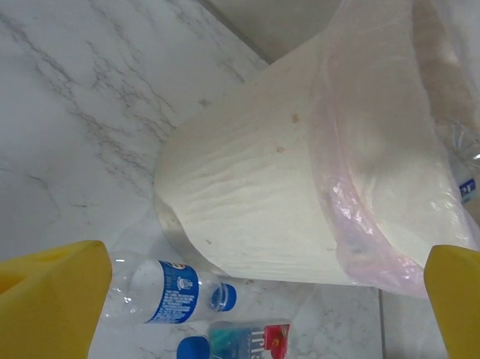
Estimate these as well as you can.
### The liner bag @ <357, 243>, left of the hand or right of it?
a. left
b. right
b.

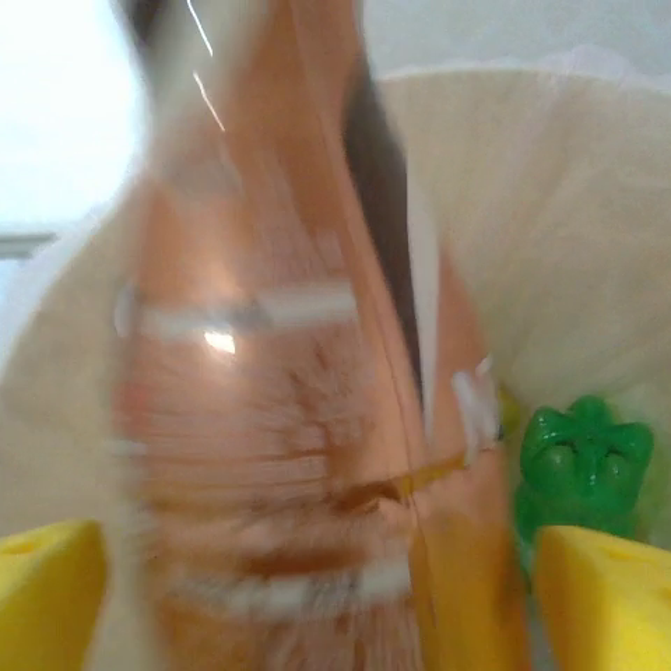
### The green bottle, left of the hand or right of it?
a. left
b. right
b.

